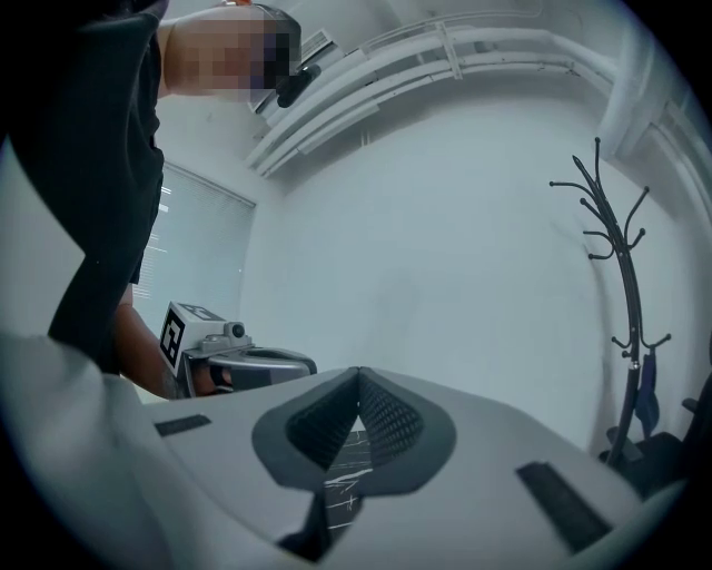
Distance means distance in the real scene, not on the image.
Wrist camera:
The segment joining point [334, 196] and point [466, 251] has a length of 1.0 metres.
The distance between the lens and point [414, 160] is 0.9 metres.
In camera coordinates, point [466, 251] has a depth of 0.7 metres.
Of point [224, 294] and point [269, 167], the lower depth value goes to point [224, 294].
From where the picture was taken, point [334, 196] is about 1.2 metres away.
The real-world distance between point [414, 160] and point [269, 167] is approximately 1.5 metres.
From the viewpoint of this photo, point [238, 175] is 1.3 metres away.
The estimated depth of point [234, 224] from the camera is 1.3 metres.
